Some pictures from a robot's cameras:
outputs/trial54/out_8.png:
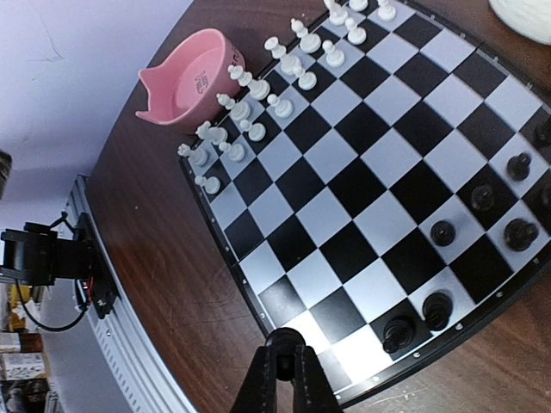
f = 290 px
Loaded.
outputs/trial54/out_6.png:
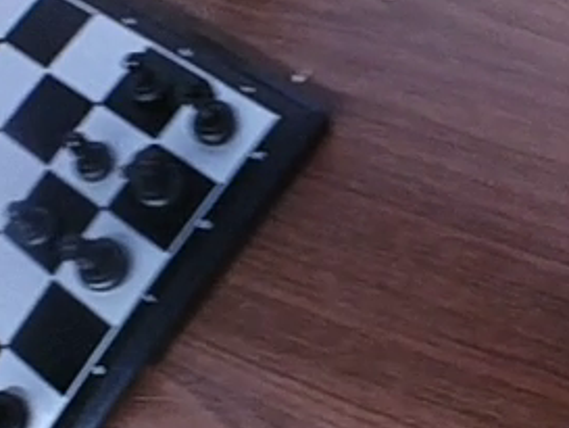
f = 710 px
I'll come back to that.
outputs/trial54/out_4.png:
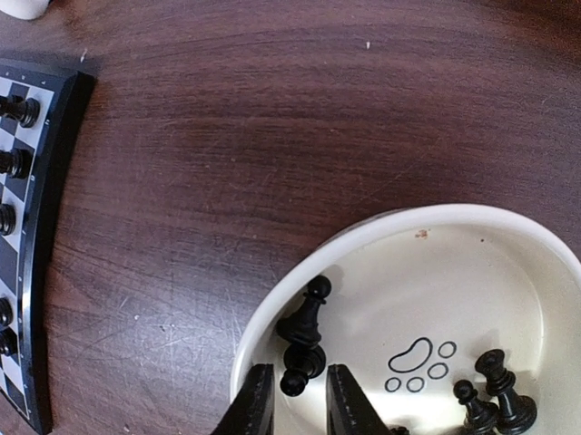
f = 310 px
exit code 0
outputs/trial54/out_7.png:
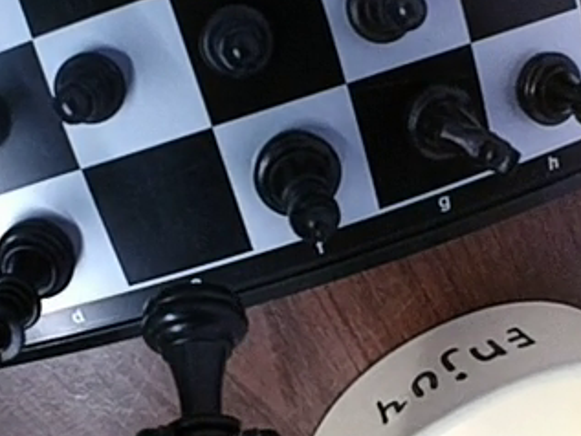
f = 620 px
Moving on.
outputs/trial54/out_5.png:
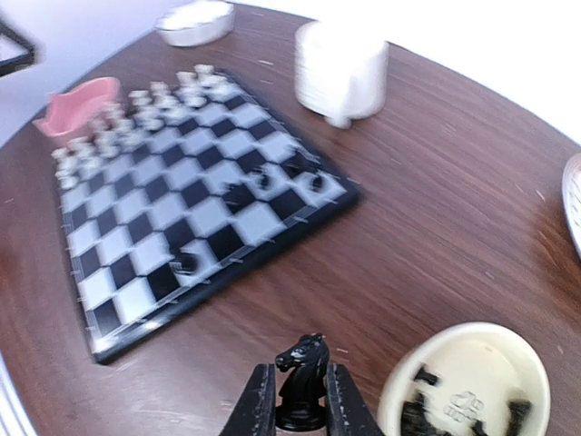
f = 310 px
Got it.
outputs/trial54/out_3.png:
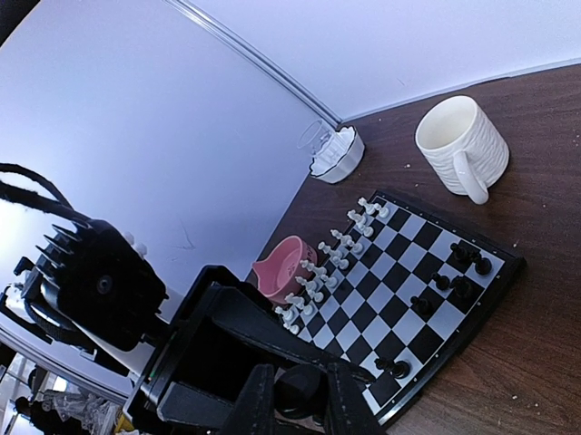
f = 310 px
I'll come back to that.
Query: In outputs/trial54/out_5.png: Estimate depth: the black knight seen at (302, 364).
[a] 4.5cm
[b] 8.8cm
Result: b
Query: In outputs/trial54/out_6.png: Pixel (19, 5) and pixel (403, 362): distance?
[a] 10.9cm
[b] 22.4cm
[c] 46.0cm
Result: b
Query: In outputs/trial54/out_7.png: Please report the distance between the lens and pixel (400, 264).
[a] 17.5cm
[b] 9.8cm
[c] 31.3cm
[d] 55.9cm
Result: a
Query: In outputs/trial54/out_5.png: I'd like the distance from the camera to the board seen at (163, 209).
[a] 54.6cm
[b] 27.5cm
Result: b
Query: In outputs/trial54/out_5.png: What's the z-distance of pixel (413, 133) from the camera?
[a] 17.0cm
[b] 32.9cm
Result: b
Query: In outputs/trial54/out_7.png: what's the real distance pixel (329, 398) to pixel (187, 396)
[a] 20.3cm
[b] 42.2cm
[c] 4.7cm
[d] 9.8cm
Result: d
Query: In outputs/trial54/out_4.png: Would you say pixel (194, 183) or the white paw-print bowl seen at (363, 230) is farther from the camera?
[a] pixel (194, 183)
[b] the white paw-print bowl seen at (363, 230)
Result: a
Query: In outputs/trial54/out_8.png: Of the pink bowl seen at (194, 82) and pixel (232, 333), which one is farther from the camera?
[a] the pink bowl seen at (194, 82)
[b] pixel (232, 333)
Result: a
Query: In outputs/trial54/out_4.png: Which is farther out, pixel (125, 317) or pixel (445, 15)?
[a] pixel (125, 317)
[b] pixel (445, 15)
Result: a
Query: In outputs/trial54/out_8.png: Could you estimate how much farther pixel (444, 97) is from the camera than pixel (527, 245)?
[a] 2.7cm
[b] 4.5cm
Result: b
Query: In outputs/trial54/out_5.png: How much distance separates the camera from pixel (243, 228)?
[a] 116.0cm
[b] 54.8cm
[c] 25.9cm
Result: c
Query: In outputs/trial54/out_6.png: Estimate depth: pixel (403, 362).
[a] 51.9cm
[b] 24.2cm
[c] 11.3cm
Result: b
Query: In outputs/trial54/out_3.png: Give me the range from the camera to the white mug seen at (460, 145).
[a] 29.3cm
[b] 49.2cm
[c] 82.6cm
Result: a
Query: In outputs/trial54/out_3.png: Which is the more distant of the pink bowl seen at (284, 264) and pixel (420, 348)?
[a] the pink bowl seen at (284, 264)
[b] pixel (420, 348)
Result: a
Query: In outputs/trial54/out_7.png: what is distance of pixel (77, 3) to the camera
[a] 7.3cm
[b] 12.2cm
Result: b
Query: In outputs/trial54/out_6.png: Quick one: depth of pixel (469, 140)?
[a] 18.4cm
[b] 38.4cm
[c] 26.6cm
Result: c
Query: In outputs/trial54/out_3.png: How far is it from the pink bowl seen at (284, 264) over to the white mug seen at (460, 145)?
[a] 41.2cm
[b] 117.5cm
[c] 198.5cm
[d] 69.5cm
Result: a
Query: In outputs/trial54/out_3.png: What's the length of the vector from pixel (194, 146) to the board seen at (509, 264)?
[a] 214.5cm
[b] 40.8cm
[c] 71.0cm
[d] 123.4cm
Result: c
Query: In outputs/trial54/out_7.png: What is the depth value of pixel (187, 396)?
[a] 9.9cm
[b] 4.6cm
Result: a
